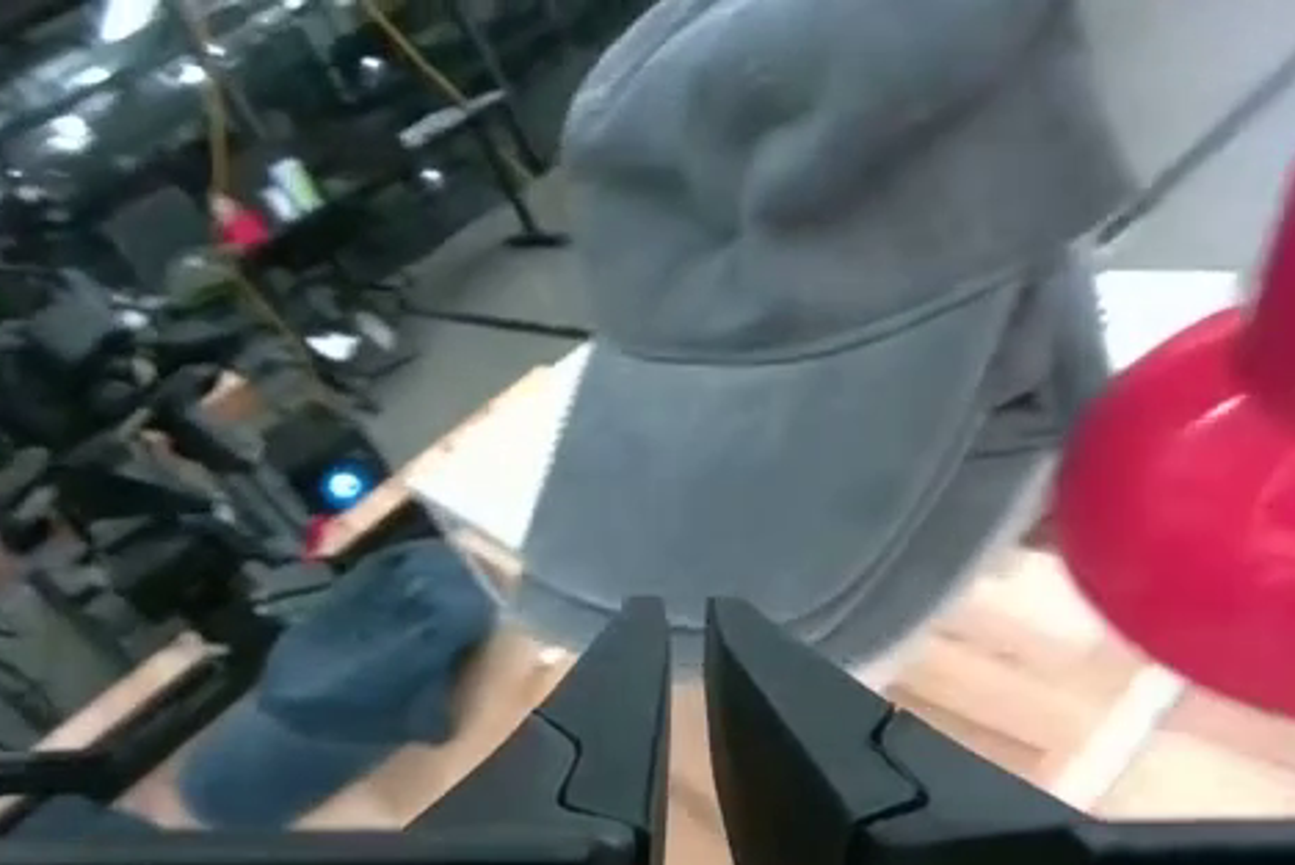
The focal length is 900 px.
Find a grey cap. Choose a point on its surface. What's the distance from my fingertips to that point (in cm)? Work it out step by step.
Where the fingertips would meet: pixel (703, 649), depth ≈ 10.9 cm
Grey cap: pixel (846, 169), depth ≈ 24.4 cm
Ahead = object depth - fingertip depth = 24.4 - 10.9 = 13.5 cm
Right of the fingertips ≈ 5.2 cm
Down from the fingertips ≈ -10.8 cm
Total distance = √(ahead² + right² + down²) = √(13.5² + 5.2² + (-10.8)²) = 18.1 cm
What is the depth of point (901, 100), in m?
0.236
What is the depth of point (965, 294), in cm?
25.4
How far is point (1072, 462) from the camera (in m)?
0.257
